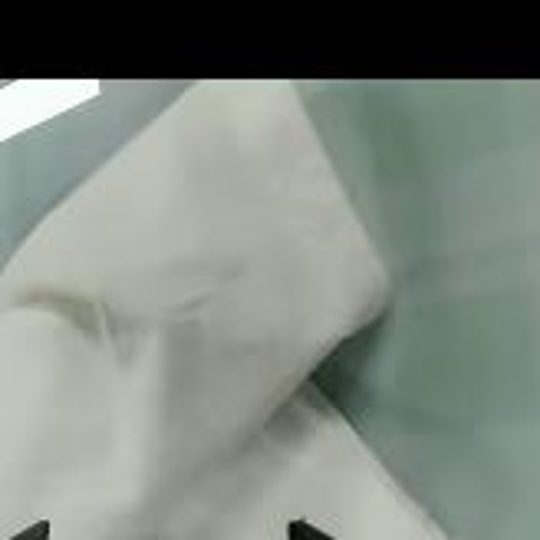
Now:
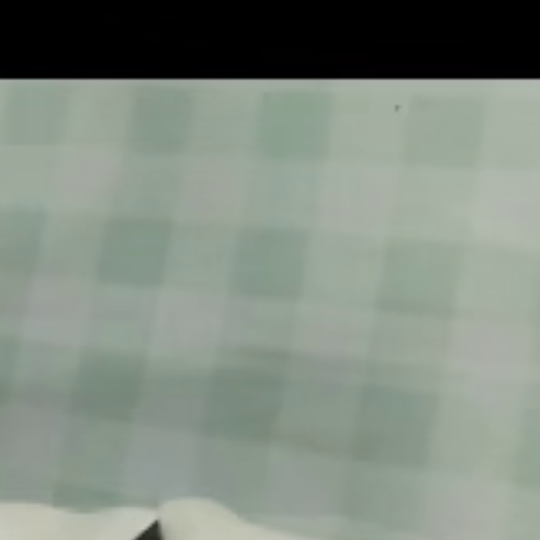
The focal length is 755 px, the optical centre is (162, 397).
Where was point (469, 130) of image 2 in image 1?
out of view
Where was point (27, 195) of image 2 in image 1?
out of view
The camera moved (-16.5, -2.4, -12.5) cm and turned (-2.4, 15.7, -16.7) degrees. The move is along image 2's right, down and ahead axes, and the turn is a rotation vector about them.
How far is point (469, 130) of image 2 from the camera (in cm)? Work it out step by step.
Same point in image 1: out of view, so can't triangulate
Depth by eye ≈ 39.6 cm
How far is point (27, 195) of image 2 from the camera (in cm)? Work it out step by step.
Same point in image 1: out of view, so can't triangulate
Depth by eye ≈ 45.6 cm
